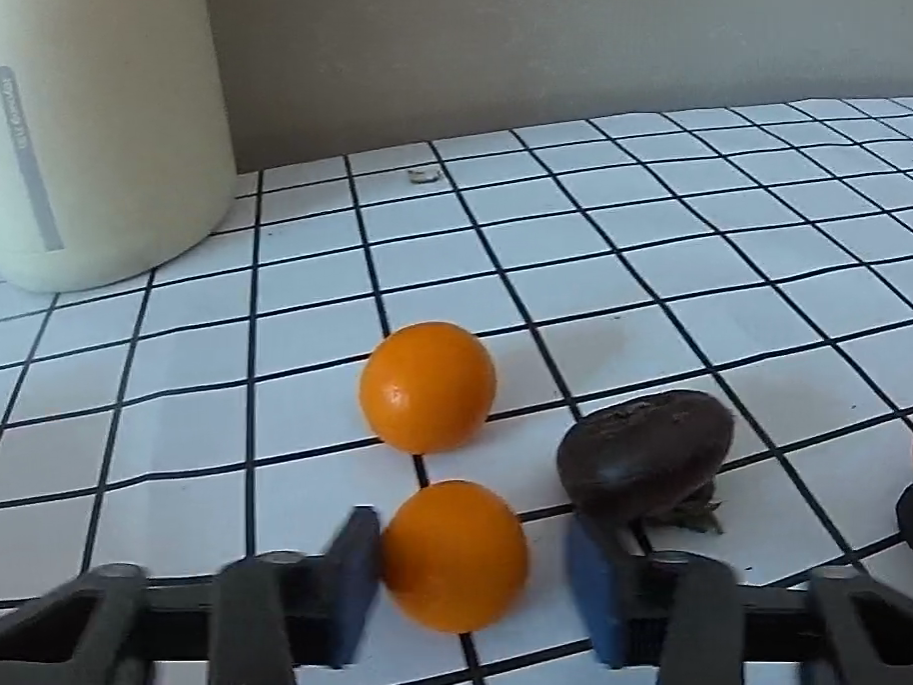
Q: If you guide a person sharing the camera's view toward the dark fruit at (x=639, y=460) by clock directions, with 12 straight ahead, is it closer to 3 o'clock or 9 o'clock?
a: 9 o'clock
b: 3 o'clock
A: b
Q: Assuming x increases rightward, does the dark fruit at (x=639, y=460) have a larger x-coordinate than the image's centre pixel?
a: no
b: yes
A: b
